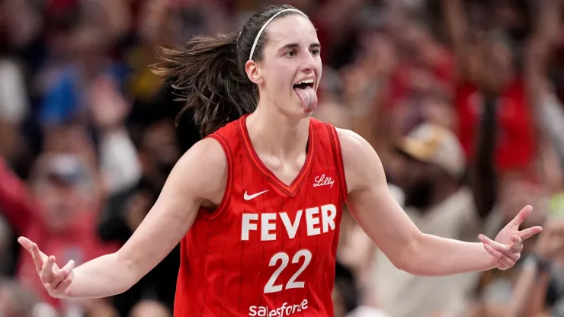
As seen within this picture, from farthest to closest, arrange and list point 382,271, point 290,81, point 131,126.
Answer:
point 131,126 > point 382,271 > point 290,81

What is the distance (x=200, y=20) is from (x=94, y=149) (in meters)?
1.81

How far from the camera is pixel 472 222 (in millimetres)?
12641

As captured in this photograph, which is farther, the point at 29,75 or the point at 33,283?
the point at 29,75

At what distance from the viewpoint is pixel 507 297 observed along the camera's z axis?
11.9m

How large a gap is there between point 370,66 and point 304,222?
9.57 meters

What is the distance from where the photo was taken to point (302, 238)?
8.17 meters

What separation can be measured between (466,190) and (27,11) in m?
6.89

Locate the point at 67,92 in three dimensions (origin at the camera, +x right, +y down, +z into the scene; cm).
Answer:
(-176, -54, 1772)

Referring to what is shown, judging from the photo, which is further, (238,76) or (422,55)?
(422,55)

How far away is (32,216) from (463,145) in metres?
3.49

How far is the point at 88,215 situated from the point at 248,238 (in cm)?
612

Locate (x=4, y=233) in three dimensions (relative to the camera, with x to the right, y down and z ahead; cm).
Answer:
(-183, 49, 1421)

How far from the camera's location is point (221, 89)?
29.6ft

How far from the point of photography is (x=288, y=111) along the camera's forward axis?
8125 millimetres

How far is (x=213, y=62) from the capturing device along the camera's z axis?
8.97 metres

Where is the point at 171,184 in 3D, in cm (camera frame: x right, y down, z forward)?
(-41, 10, 806)

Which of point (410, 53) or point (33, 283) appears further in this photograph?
point (410, 53)

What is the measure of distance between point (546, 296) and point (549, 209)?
88 cm

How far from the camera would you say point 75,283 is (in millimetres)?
7699

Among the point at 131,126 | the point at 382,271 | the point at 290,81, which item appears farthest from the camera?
the point at 131,126

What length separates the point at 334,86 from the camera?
57.4 ft

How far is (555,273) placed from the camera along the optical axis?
461 inches
